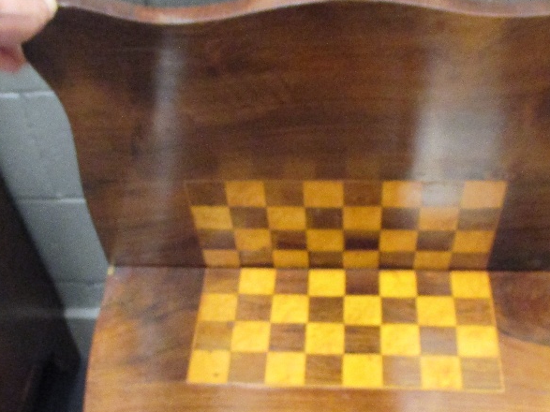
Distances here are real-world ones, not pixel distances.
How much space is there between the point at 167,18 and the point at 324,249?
396 millimetres

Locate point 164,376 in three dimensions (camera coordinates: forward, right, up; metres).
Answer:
(0.89, -0.14, -0.22)

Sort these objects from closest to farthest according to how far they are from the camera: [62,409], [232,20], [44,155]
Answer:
[232,20] → [44,155] → [62,409]

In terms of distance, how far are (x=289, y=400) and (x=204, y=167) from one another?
1.03ft

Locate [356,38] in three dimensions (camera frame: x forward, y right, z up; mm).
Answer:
(737, 85, 173)

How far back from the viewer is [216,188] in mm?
912

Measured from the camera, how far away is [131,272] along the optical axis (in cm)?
102

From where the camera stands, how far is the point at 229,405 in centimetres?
86

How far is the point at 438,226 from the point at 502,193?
0.09 metres

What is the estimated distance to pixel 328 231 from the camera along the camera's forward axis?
0.95 metres

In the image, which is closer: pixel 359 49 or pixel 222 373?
pixel 359 49

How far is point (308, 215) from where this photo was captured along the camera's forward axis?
3.06ft

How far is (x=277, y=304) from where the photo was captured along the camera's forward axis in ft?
3.14

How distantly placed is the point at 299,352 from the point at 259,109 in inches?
12.7

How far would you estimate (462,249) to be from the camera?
0.95 meters

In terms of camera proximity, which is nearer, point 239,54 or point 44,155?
point 239,54

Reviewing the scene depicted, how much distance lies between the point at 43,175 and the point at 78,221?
12 cm

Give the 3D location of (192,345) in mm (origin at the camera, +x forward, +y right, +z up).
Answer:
(918, -111, -188)

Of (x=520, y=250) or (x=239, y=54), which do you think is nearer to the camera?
(x=239, y=54)

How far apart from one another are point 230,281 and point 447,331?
1.02ft

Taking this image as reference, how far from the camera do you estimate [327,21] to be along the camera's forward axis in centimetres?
72

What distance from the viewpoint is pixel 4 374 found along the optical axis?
122cm

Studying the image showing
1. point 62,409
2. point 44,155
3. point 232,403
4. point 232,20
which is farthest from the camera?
point 62,409
